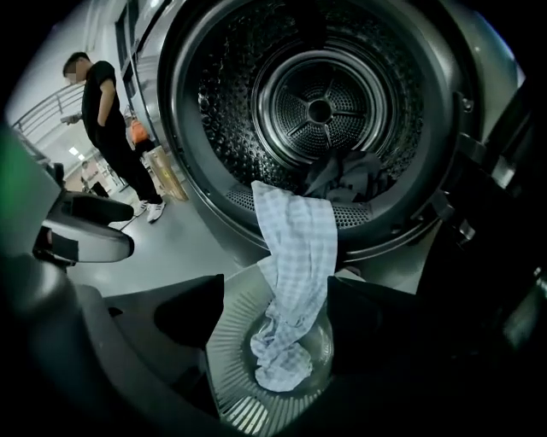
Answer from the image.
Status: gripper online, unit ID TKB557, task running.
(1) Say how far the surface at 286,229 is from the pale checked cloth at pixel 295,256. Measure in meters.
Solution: about 0.049 metres
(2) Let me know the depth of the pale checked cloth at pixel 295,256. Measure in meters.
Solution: about 0.209 metres
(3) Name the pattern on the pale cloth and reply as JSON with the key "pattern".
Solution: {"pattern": "checked"}
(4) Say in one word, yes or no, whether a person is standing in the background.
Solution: Yes
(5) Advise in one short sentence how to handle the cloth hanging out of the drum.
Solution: Grip it gently and pull it steadily so it doesn't snag on the drum's rim.
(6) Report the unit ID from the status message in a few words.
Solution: Unit ID TKB557
